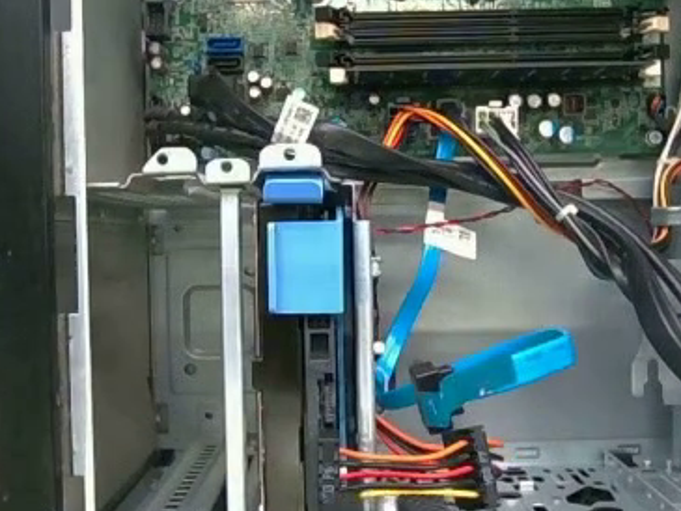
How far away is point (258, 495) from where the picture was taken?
0.220m

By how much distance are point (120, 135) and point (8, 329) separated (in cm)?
12.1

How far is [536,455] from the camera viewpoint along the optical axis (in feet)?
1.207

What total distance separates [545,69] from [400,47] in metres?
0.066

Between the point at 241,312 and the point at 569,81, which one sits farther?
the point at 569,81

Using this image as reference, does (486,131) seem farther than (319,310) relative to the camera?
Yes

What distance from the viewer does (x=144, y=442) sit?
0.333 m

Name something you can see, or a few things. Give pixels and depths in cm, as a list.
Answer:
- blue bracket [305,263]: 20.9 cm
- disk [310,424]: 21.6 cm
- red-yellow power plug [482,469]: 22.1 cm

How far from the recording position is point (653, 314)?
0.254m

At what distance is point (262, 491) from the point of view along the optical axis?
215 mm

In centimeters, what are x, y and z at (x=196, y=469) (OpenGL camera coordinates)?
(-6.0, -8.9, -30.8)

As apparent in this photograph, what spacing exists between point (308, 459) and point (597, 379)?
20.5 cm

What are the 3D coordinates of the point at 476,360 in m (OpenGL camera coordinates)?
(0.043, -0.033, -0.235)

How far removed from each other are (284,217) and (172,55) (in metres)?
0.171

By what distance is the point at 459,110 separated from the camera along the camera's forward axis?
336 millimetres

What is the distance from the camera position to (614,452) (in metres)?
0.366

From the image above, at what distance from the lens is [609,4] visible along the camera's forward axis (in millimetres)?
346

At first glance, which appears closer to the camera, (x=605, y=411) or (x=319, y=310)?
(x=319, y=310)
